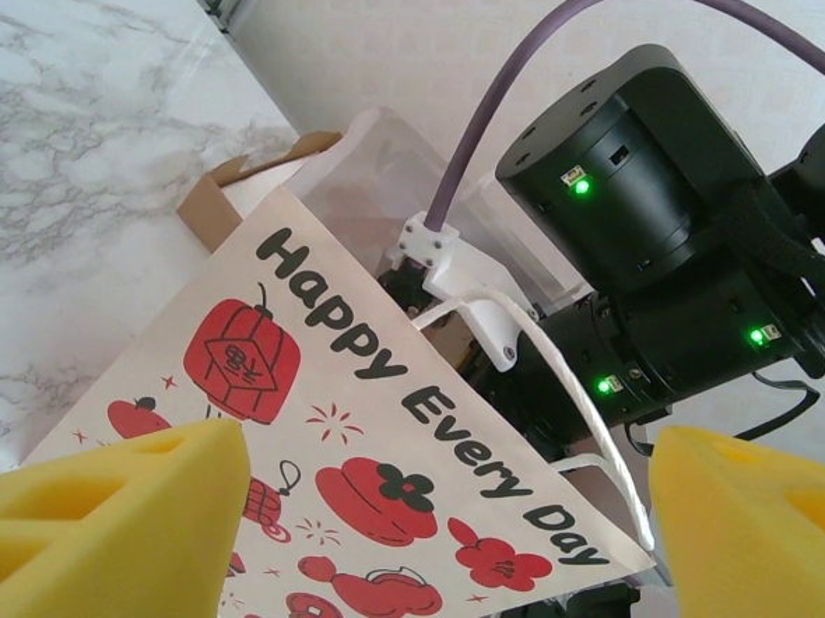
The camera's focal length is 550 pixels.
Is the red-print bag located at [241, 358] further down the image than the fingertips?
No.
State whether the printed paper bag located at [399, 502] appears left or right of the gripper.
Left.
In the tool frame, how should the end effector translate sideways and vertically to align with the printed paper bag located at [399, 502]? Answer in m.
Left by 0.022 m / down by 0.126 m.
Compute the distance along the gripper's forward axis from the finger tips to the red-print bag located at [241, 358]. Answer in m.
Around 0.100 m.
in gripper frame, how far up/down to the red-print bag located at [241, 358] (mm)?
Down by 58 mm.
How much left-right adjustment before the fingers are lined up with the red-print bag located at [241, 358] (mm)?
Left by 82 mm.
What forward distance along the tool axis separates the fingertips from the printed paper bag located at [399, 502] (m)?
Around 0.088 m.
